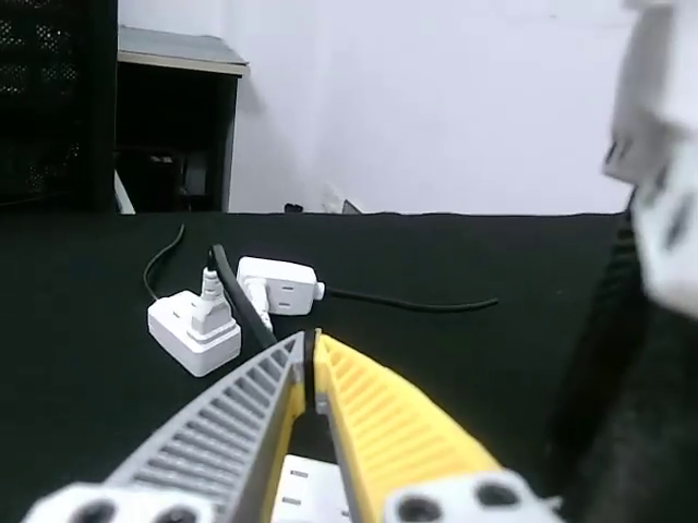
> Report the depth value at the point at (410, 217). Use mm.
~480 mm
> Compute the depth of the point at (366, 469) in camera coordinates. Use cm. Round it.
~9 cm
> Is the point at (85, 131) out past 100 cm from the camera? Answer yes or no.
no
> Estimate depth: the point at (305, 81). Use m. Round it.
~1.87 m
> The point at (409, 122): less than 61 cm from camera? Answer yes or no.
no
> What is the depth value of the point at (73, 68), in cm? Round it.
~50 cm
